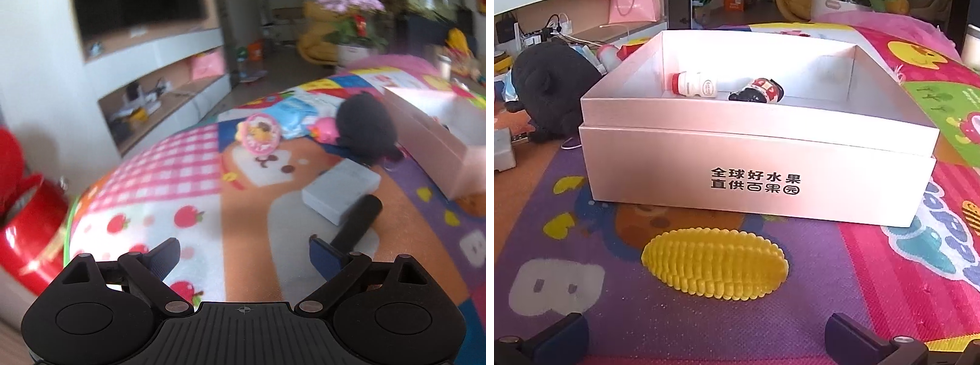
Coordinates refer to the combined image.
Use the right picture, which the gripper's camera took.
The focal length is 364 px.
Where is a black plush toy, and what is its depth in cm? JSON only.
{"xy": [550, 83], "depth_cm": 24.3}
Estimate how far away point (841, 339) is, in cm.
11.6
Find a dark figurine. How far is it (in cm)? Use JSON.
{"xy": [757, 90], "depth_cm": 28.1}
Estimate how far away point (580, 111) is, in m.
0.259
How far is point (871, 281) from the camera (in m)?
0.170
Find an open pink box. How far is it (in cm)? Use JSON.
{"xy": [759, 166], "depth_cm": 18.4}
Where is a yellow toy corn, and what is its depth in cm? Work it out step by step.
Location: (715, 263)
Edge pixels: (712, 298), (717, 228)
Apparent span = √((717 - 712)² + (298 - 228)²) = 70 px
Physical span ≈ 3.0 cm
Distance from the camera = focal length · physical span / apparent span = 364 · 3.0 / 70 = 15.6 cm
